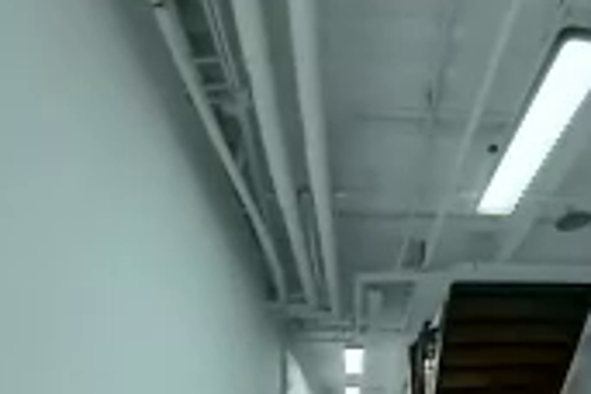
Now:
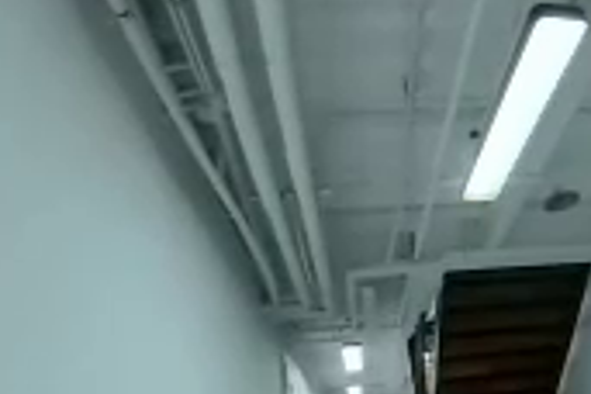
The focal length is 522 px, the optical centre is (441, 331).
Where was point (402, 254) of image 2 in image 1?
[412, 261]
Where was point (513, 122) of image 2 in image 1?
[532, 140]
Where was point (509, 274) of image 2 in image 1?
[516, 289]
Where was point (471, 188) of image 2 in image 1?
[486, 201]
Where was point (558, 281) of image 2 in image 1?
[563, 300]
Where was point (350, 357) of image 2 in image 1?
[351, 359]
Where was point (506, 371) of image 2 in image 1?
[505, 385]
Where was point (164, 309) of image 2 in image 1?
[173, 298]
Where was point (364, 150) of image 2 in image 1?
[382, 156]
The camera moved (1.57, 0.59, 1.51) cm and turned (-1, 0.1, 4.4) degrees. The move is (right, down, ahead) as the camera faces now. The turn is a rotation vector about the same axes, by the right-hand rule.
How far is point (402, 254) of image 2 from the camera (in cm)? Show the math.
Same point in image 1: (412, 261)
Lens distortion: small
Corrected for the turn = (412, 261) rotated by (1, -0.1, -4.4) degrees = (405, 254)
Disparity in x = 405 - 402 = 3 px, too small to triangulate
Depth: about 386.0 cm
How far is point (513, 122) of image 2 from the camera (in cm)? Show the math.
Same point in image 1: (532, 140)
Lens distortion: too large to triangulate
Depth: about 199.7 cm
